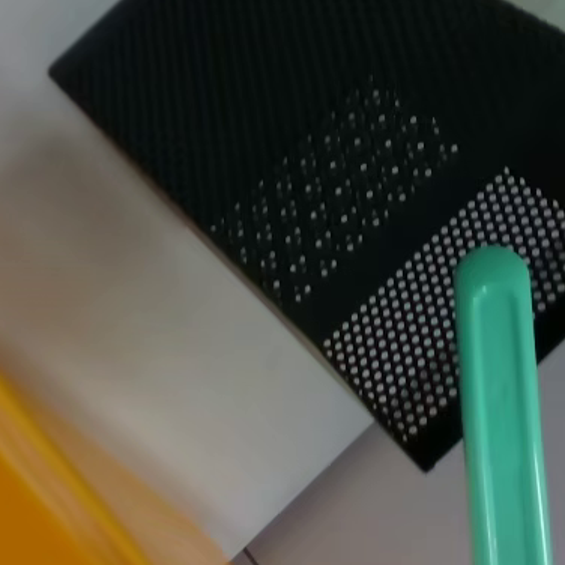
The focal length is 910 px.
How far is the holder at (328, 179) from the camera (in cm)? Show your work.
Physical size ≈ 6.9 cm
Edges: (238, 269), (515, 7)
Size in pixels = √((515 - 238)² + (269 - 7)²) = 381 px
Distance from the camera = focal length · physical size / size in pixels = 910 · 6.9 / 381 = 16.5 cm
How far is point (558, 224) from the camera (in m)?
0.215
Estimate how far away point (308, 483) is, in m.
0.407
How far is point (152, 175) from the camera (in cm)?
18.7
